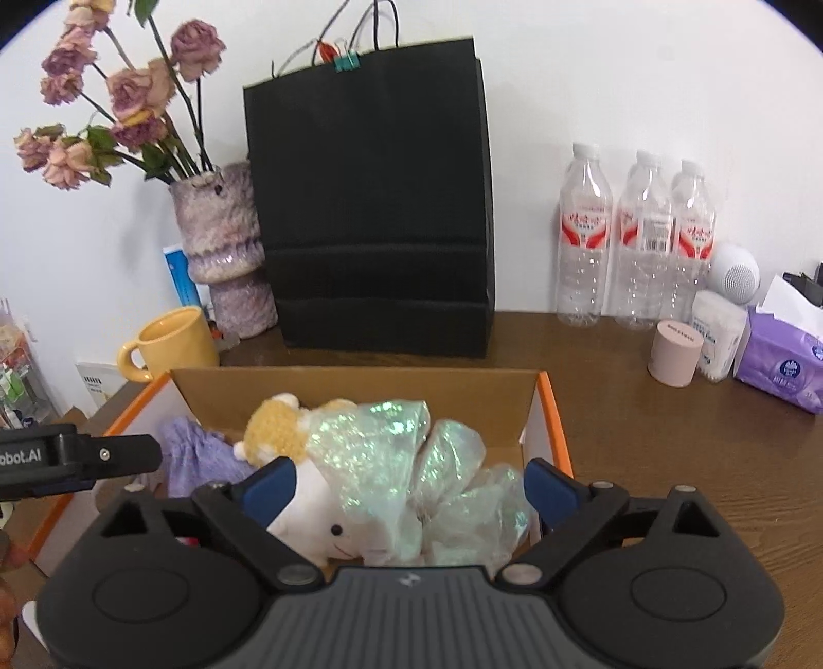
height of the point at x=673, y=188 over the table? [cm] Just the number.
18.8
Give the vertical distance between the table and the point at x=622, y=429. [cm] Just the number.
0.0
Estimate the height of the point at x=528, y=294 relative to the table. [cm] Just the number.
2.1
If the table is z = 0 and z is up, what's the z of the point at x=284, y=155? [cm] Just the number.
23.4
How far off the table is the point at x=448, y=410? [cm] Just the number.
3.8
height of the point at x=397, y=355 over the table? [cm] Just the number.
0.0
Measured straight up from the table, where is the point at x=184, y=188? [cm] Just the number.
23.1
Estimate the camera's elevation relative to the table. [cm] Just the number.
22.4
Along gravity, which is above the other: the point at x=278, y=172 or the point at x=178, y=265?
point at x=278, y=172
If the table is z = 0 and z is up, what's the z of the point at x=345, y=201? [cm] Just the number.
17.6
